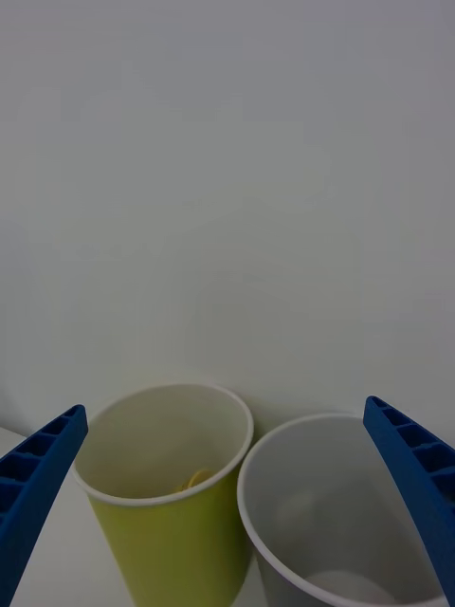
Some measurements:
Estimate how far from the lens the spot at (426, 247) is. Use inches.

12.8 in

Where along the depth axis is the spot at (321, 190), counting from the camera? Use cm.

35.4 cm

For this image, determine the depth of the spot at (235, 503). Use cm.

38.5 cm

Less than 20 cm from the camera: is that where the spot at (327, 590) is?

No

